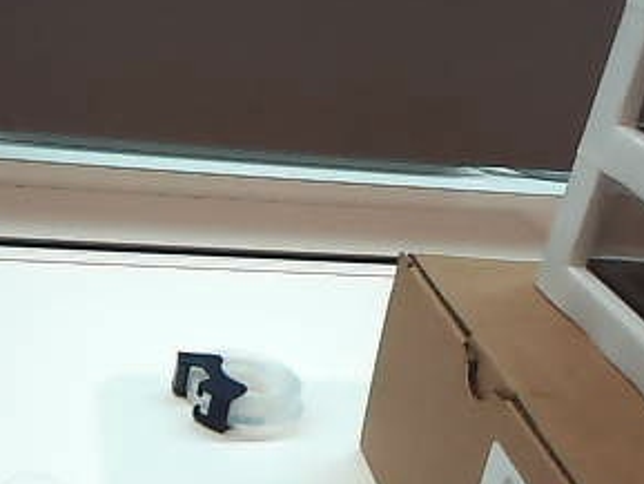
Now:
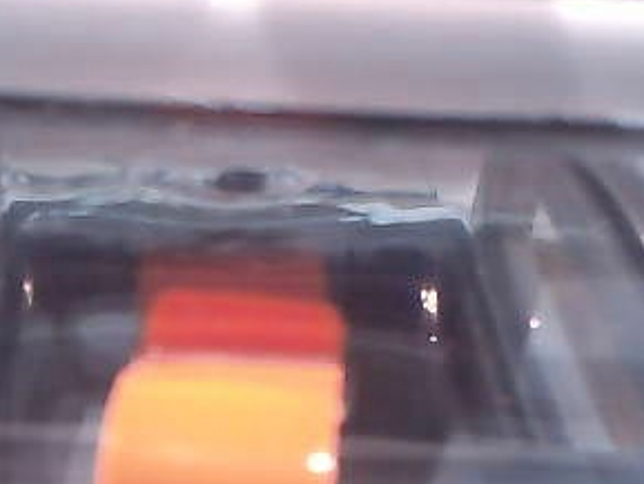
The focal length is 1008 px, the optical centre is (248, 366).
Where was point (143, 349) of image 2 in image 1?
out of view
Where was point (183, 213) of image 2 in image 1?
out of view
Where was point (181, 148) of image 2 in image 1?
out of view
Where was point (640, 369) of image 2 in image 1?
out of view
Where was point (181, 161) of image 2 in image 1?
out of view
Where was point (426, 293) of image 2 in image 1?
out of view
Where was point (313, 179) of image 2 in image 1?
out of view
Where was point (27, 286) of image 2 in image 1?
out of view
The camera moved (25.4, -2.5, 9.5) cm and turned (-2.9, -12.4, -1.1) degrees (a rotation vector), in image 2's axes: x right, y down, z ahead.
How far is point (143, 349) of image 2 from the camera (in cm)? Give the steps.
In image 1: out of view, so can't triangulate
Depth by eye ≈ 8.6 cm
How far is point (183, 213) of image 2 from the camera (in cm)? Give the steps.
In image 1: out of view, so can't triangulate
Depth by eye ≈ 8.1 cm
